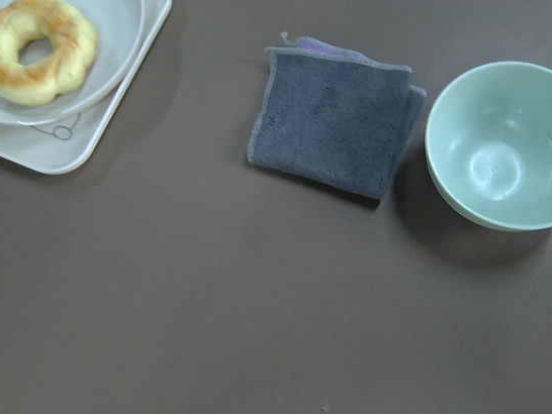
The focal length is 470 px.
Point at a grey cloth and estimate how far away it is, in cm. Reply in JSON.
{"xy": [341, 110], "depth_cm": 40.5}
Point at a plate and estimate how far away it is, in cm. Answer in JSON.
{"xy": [115, 19], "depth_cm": 43.5}
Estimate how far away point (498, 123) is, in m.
0.386
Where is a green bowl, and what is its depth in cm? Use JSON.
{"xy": [518, 138], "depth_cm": 38.6}
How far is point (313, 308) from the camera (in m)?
0.373
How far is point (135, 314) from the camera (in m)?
0.376
